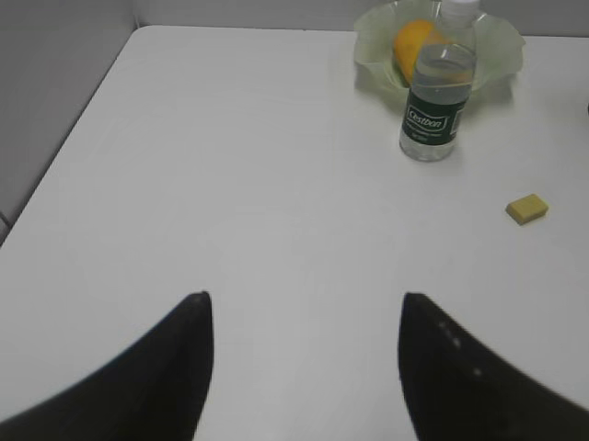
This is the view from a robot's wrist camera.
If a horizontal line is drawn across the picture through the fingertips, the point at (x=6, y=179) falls above it.
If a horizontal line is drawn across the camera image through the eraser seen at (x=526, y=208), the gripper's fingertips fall below it.
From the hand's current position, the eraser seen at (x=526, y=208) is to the right.
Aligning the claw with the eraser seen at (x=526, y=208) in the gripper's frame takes 0.217 m to the right and 0.087 m down.
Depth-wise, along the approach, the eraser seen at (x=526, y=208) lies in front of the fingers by 0.304 m.
